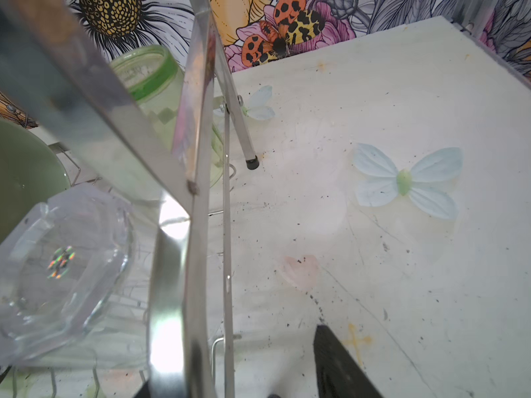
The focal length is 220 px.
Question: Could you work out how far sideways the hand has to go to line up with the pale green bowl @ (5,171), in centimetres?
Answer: Roughly 25.9 cm left.

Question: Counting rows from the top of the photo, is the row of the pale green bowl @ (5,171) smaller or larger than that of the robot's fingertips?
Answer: The row number is smaller for the pale green bowl @ (5,171).

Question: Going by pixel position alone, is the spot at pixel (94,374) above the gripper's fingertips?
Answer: No.

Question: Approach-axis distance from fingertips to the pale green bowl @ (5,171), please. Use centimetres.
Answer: Still 16.6 cm.

